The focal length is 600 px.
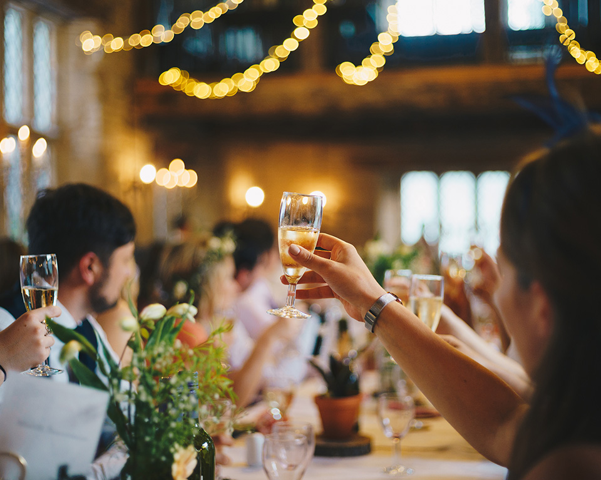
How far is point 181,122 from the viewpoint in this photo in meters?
8.63

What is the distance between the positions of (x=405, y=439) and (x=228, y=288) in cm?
135

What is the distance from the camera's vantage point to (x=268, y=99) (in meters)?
7.25

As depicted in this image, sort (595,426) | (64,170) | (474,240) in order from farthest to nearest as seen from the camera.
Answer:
(64,170)
(474,240)
(595,426)

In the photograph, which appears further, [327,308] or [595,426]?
[327,308]

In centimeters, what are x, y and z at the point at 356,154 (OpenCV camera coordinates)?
(84, -128, 901)

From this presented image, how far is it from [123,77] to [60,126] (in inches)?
48.6

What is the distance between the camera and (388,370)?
89.9 inches

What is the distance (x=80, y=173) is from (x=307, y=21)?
3276mm

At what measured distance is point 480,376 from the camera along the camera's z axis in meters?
1.11

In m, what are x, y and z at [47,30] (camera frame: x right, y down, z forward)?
(-2.71, -2.23, 6.45)

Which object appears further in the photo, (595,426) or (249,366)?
(249,366)

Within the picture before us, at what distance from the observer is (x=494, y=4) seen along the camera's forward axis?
6.89m

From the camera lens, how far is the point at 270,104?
7.25 meters

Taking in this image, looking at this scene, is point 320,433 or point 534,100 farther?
point 320,433

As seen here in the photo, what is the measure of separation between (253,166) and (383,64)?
2.99m

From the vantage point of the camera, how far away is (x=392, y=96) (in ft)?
22.6

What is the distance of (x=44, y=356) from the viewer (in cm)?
111

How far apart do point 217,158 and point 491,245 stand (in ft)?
14.2

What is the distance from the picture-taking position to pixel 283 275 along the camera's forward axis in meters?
1.31

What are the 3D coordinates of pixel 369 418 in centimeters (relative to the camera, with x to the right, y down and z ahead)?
(24, 63, 213)

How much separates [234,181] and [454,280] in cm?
736

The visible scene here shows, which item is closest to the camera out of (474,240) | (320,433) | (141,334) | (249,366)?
(141,334)
